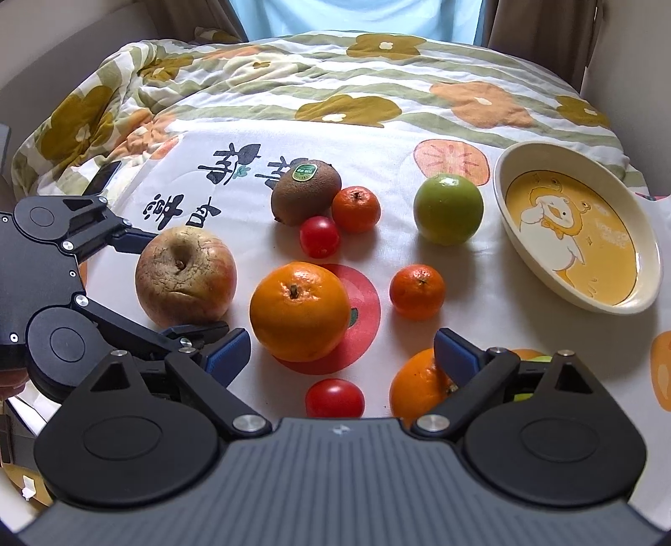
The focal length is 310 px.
* **the spot at pixel 450,293 vs the cherry tomato @ 334,397 farther:** spot at pixel 450,293
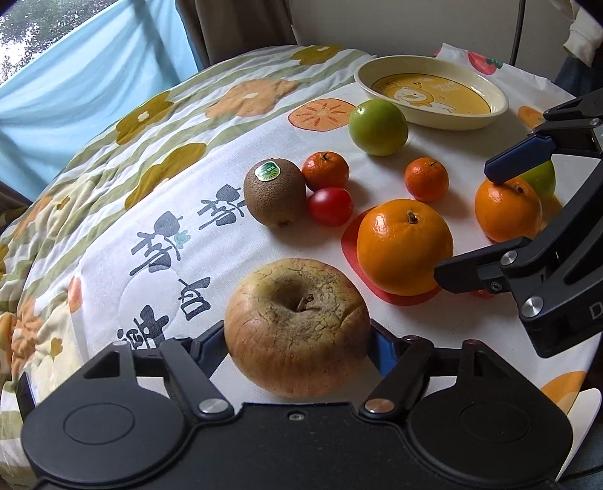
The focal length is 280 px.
* **the cloth @ 234,241 vs the apple @ 297,328 farther:** cloth
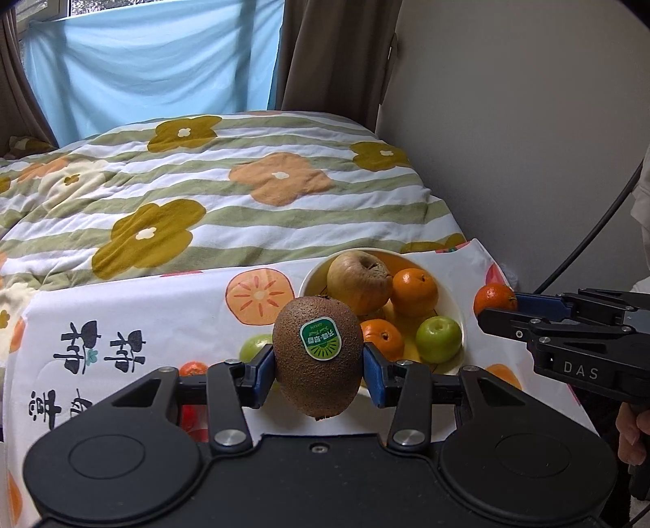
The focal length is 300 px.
* **the spot at pixel 159,100 vs the kiwi @ 318,355 farther:** spot at pixel 159,100
